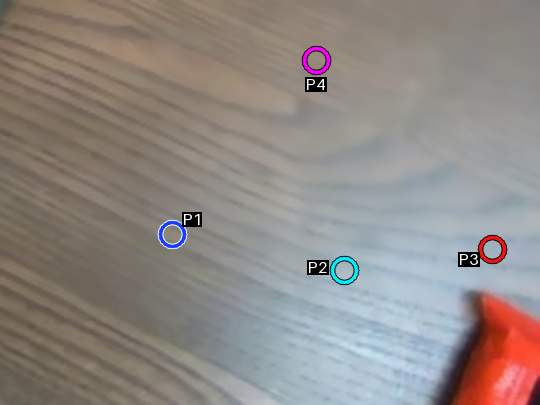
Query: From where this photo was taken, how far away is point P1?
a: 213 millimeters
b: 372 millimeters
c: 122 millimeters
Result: b
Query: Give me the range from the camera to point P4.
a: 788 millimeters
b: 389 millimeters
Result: b
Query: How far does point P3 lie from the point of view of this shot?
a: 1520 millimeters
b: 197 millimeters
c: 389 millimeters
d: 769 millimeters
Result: c
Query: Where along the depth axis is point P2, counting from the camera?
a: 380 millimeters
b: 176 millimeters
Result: a
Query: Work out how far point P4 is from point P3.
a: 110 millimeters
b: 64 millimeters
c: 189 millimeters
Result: a
